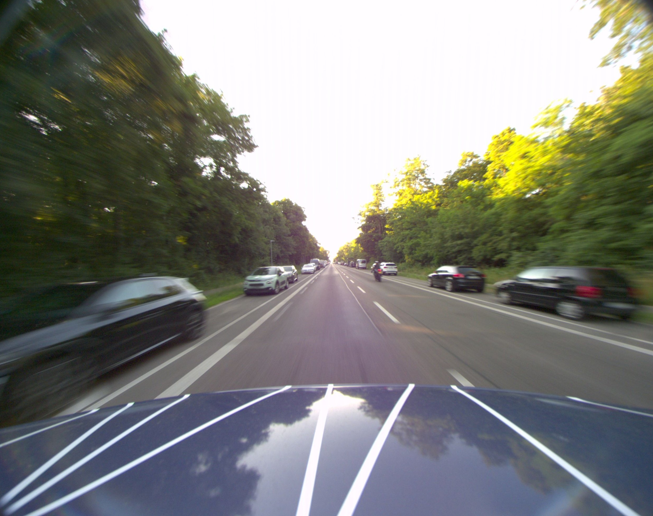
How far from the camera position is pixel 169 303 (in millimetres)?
5021

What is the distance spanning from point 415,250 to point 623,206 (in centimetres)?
2541

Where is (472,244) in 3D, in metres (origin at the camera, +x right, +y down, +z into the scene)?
(13.89, -1.24, 22.57)

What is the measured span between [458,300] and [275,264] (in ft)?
115

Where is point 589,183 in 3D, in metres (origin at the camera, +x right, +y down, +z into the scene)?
(13.17, -3.70, 11.83)

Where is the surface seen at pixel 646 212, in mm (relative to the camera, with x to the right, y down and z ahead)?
(14790, -2105, 10822)

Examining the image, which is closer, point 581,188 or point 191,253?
point 581,188

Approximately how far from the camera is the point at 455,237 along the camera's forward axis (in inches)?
964

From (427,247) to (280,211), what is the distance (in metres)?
40.5

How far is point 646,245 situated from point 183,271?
25.0 meters

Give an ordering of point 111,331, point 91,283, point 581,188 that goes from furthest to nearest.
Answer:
point 581,188 → point 91,283 → point 111,331

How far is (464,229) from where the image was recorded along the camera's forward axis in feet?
77.2

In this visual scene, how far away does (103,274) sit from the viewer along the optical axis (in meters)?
10.6

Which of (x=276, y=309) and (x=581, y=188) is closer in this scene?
(x=276, y=309)

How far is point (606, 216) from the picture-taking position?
11869 mm

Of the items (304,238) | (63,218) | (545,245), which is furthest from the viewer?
(304,238)

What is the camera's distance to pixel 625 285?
583 cm

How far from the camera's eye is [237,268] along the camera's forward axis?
26.3 metres

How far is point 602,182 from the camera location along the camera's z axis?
1126 centimetres

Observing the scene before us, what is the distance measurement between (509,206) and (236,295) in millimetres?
21331

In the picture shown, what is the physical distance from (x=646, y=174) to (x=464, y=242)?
35.8 ft

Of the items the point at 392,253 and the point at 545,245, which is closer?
the point at 545,245

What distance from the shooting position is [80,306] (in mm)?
4053
